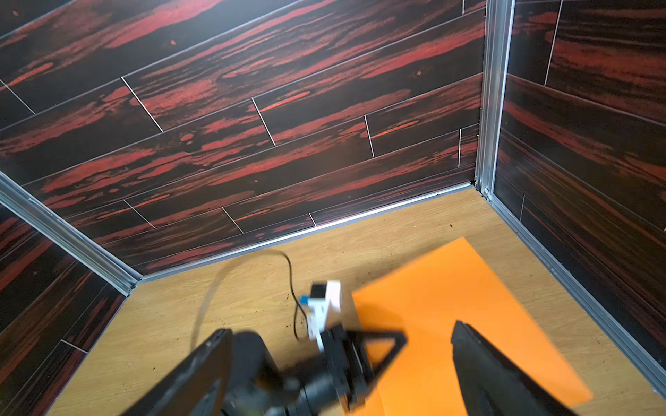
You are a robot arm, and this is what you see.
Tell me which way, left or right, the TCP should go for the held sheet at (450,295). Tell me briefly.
The answer is right.

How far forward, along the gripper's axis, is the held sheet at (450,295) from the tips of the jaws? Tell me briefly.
The held sheet at (450,295) is 18.6 cm ahead.

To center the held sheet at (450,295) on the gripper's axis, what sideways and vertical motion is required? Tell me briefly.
You'd move 16.2 cm to the right and 16.9 cm down.

